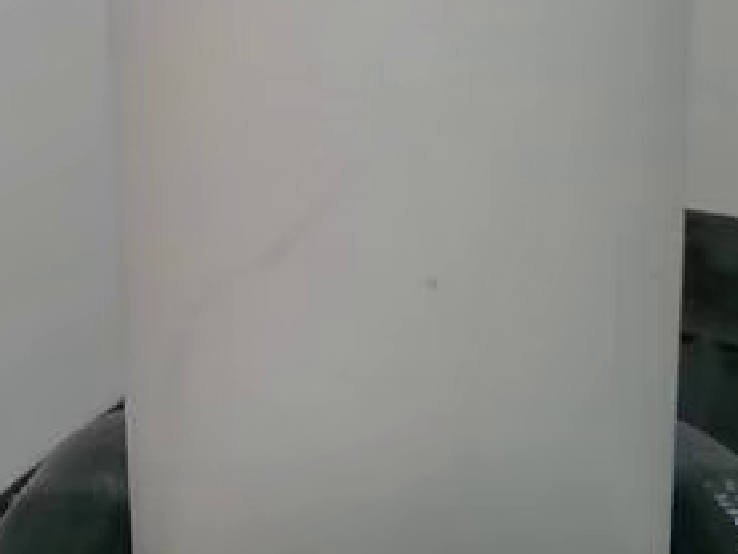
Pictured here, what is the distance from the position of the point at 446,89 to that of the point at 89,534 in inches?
1.34

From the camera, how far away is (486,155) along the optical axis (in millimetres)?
58

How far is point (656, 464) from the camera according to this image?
65 millimetres

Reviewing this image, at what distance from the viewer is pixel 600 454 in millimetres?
61

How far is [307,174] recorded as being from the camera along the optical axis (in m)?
0.058

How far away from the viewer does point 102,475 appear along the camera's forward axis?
0.070 metres

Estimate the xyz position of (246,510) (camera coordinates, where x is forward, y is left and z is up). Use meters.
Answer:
(0.059, 0.007, -0.013)

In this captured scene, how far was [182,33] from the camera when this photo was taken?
2.36 inches

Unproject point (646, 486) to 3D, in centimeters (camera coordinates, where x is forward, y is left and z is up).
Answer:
(6.4, -1.6, -1.2)

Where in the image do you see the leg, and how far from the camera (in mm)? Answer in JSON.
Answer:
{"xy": [403, 360], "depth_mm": 57}

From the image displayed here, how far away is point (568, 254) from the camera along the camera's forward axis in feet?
0.196

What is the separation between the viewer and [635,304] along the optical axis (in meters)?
0.062
